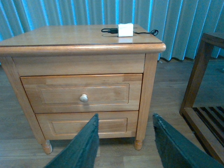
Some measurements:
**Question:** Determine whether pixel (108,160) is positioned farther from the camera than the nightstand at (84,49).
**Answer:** yes

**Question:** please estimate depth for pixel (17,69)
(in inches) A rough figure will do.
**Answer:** The camera is 16 in from pixel (17,69).

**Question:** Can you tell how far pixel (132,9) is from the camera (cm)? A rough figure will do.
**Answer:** It's about 133 cm away.

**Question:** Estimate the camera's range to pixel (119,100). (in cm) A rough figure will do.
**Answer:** Its depth is about 47 cm.

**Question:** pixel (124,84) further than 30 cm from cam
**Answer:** yes

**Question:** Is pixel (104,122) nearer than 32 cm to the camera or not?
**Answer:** no

